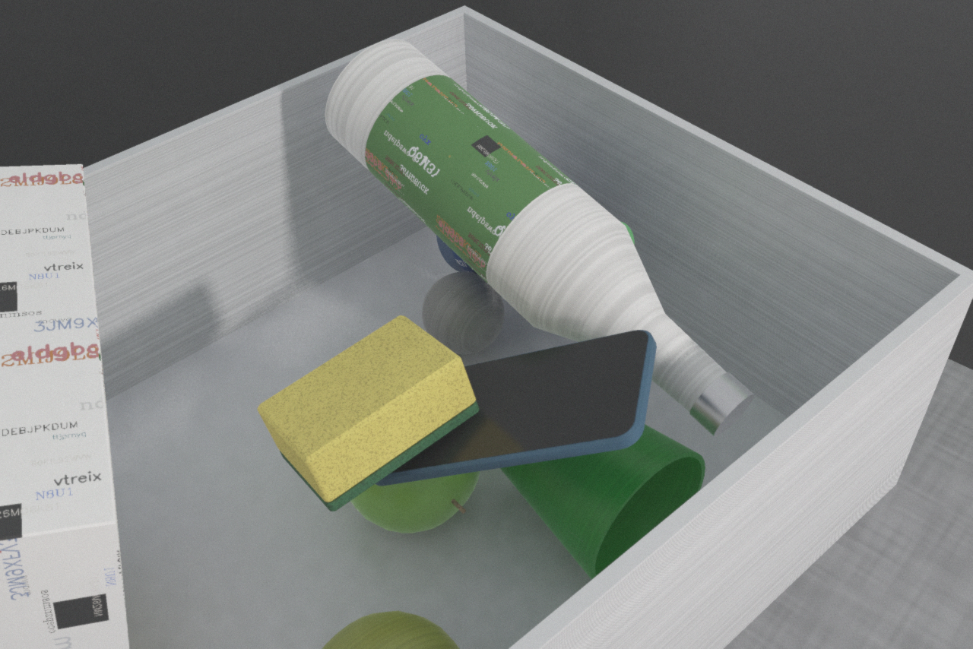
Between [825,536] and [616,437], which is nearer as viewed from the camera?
[616,437]

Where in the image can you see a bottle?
(515, 217)

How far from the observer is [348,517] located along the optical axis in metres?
0.619

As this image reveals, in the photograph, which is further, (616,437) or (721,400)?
(721,400)

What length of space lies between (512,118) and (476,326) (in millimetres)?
165

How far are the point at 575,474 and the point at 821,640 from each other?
0.163 meters

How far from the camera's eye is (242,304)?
0.731 metres

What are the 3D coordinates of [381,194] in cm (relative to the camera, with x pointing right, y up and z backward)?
(-7.8, 9.7, -76.8)

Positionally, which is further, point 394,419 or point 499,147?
point 499,147

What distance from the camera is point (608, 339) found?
20.38 inches

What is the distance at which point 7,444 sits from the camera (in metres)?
0.369

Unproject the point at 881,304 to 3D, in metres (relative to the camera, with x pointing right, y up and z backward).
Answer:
(0.216, 0.011, -0.562)

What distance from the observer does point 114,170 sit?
60.6 centimetres

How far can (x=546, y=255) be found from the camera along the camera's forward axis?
1.784 feet

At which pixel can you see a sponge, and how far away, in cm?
(369, 410), 48.9 cm

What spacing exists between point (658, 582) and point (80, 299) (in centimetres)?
26.7

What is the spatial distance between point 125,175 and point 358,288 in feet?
0.676

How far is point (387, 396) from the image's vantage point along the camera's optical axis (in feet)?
1.620

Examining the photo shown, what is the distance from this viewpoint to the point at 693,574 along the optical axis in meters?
0.451
